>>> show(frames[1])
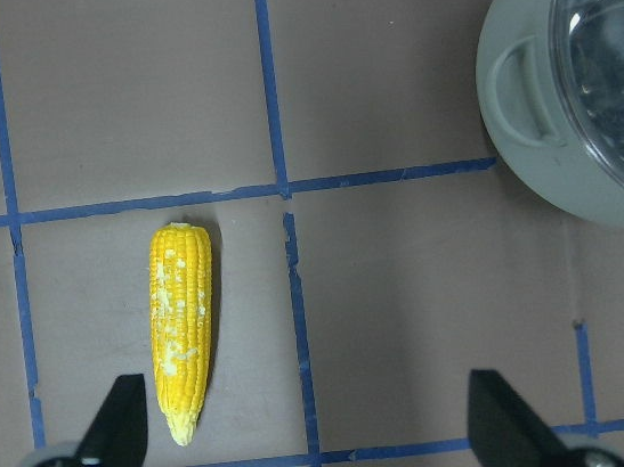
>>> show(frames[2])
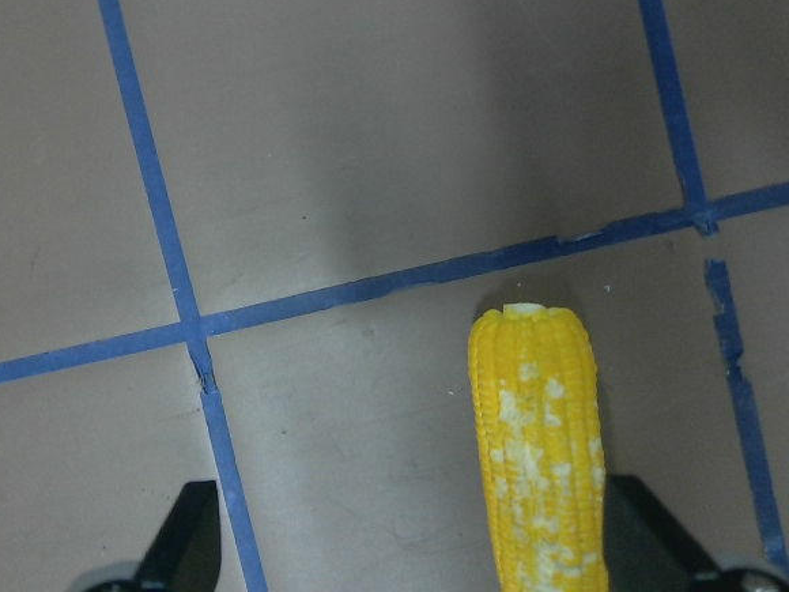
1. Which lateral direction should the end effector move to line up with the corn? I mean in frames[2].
Right
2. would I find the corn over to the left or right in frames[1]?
Left
